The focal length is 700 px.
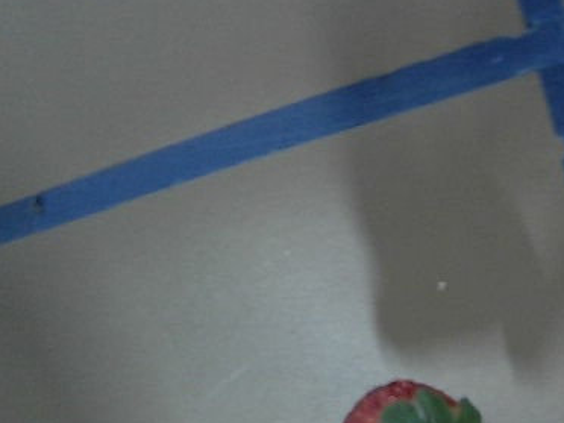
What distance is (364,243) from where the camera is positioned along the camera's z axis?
173mm

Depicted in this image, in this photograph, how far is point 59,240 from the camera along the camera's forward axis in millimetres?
197

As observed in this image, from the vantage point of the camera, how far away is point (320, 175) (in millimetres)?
172

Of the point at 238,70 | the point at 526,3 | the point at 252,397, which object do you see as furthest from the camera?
the point at 252,397

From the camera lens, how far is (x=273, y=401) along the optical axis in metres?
0.19

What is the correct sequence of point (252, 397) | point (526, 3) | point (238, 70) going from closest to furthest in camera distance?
1. point (526, 3)
2. point (238, 70)
3. point (252, 397)

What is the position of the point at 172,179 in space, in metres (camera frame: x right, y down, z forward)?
(-0.028, -0.008, 0.184)

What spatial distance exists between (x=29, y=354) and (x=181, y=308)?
1.99 inches

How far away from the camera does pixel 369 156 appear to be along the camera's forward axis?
168 millimetres

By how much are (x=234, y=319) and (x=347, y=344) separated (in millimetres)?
31

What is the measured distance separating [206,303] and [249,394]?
0.092 ft

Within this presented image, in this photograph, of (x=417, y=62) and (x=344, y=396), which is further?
(x=344, y=396)

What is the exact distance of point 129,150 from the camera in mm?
185

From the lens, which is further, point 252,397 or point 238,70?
point 252,397

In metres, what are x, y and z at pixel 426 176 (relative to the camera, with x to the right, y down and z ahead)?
(0.034, -0.008, 0.165)

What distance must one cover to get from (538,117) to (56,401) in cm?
15.5

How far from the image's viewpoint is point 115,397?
20.5cm

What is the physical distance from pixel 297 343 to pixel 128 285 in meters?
0.05

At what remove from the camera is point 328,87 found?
0.17 m

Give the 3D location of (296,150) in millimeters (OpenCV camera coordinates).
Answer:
(4, -15, 173)

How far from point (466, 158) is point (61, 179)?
10.5 centimetres

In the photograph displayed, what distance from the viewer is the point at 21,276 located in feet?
0.67

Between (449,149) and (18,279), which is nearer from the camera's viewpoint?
(449,149)
